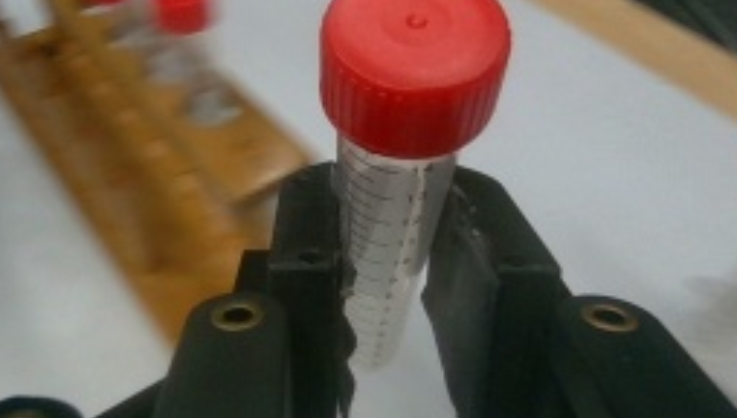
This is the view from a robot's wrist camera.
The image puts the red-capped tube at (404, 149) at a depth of 6.0 cm.
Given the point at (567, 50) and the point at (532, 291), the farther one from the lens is the point at (567, 50).
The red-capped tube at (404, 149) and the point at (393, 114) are 0.6 cm apart.
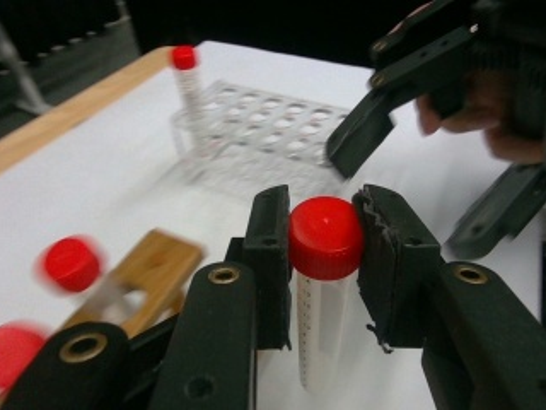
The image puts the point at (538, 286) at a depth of 26.2 cm.
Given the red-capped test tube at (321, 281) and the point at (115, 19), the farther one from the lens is the point at (115, 19).
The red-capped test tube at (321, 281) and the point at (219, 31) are 131.7 cm apart.
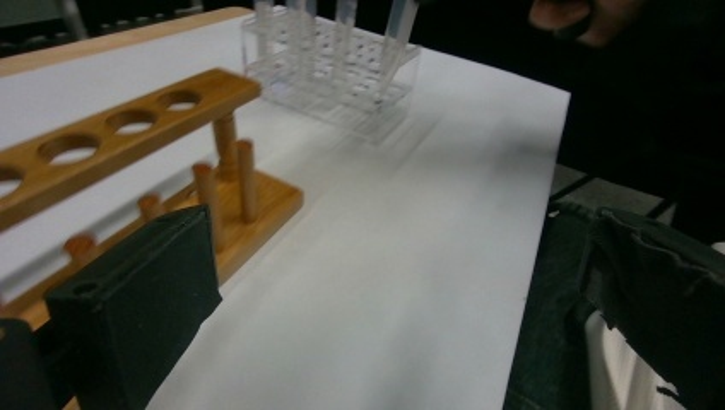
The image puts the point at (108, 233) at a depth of 23.2 cm.
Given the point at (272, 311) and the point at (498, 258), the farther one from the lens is the point at (498, 258).
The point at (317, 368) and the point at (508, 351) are 10.6 cm apart.
